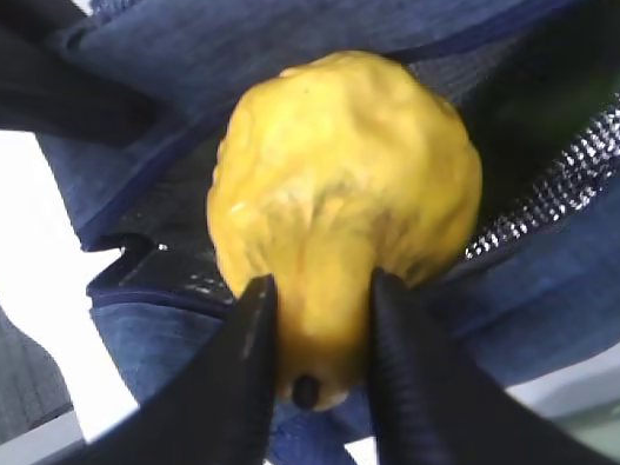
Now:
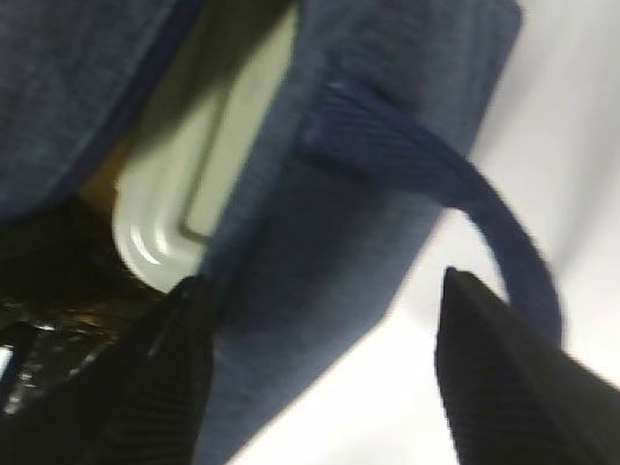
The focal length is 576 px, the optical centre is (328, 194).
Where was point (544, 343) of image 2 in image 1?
on the gripper
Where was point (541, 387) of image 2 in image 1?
on the gripper
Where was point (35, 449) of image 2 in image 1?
on the gripper
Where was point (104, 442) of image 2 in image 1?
on the gripper
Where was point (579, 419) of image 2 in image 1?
on the gripper
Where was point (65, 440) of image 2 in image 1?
on the gripper
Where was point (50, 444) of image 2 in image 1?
on the gripper
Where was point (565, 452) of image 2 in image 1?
on the gripper
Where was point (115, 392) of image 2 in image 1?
on the gripper
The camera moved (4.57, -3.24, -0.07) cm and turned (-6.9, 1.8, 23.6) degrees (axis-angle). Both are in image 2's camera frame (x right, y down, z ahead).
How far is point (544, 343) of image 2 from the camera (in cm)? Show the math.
In image 1: it moves with the camera, so can't triangulate
Depth by eye ≈ 9.0 cm
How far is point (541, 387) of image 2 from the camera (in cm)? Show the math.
In image 1: it moves with the camera, so can't triangulate
Depth by eye ≈ 7.7 cm
